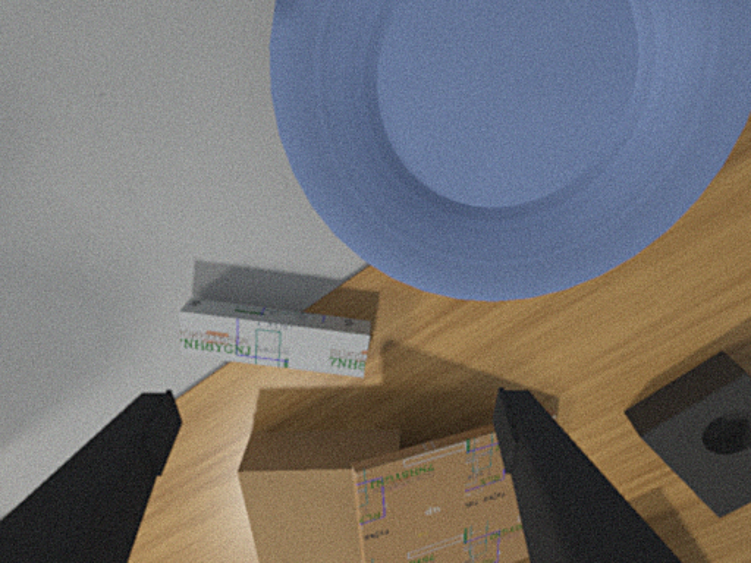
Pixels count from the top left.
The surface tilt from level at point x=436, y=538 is 19 deg.
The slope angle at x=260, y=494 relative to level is 0 deg.
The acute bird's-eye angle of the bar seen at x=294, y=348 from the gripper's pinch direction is 8 deg.
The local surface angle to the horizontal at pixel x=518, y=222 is 28 deg.
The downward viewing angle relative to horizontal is 64 deg.
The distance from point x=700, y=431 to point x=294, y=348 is 173 millimetres.
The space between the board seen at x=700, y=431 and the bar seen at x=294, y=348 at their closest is 119 millimetres.
